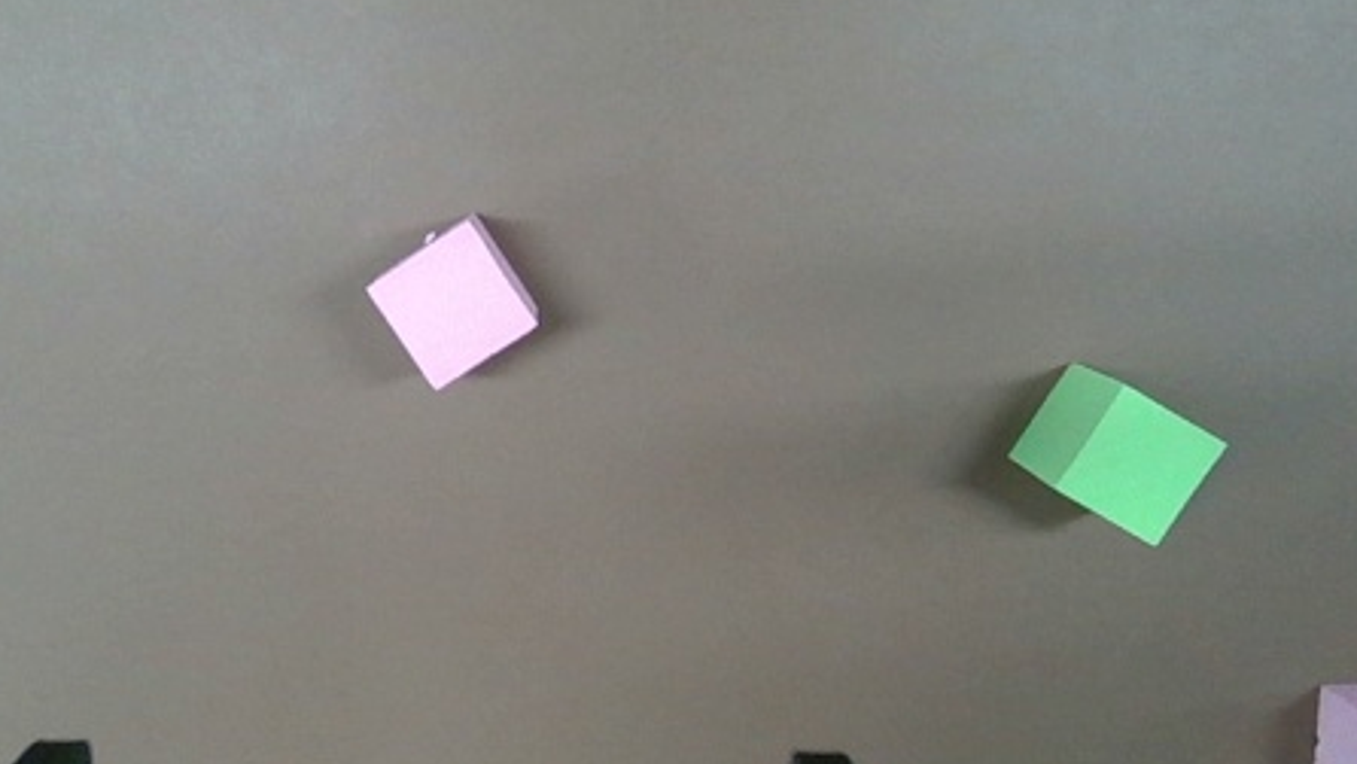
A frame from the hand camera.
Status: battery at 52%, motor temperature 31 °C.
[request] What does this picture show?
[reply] A few pastel-coloured blocks, pink and green, lie on a plain grey-brown surface, with two dark tips poking in at the bottom edge.
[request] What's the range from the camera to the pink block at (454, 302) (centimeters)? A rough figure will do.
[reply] 56 centimetres
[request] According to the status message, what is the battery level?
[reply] The battery is at 52%.
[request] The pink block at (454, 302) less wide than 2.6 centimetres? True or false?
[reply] False
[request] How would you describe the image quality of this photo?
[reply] Slightly soft and grainy
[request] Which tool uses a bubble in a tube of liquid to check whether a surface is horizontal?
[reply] A spirit level
